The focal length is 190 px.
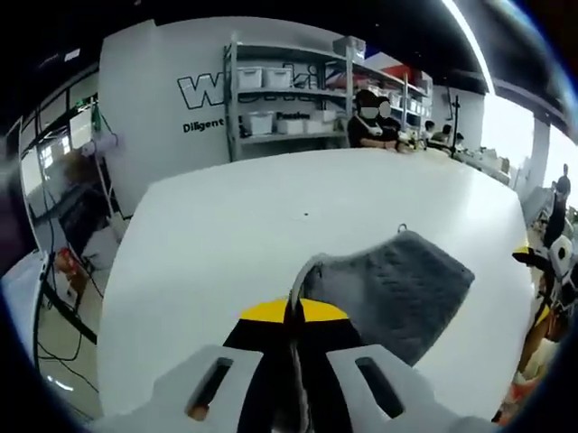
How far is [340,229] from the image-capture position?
39.4 cm

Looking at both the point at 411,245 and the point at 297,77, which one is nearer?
the point at 411,245

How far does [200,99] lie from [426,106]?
15.456 ft

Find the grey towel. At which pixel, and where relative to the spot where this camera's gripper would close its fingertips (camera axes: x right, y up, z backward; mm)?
(398,289), offset (146, -47, -92)

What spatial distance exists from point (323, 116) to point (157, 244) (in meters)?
2.36

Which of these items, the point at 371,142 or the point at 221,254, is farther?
the point at 371,142

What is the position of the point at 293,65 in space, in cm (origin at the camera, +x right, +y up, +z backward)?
(1.3, 217.4, -211.7)

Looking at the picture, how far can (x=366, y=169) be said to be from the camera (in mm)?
771

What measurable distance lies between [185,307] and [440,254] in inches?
16.58

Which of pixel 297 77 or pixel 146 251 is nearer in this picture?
pixel 146 251

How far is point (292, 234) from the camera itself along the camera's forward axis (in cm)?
38.3

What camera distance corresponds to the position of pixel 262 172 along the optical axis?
712mm

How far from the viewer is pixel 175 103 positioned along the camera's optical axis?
168.8 centimetres

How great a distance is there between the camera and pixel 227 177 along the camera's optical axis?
2.244 ft

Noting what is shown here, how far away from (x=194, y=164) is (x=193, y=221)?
2161mm

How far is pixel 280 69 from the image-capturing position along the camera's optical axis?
158.9 cm

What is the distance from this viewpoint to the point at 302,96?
2.42 metres

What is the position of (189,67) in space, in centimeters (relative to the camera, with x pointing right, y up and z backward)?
(-125.1, 182.2, -153.2)
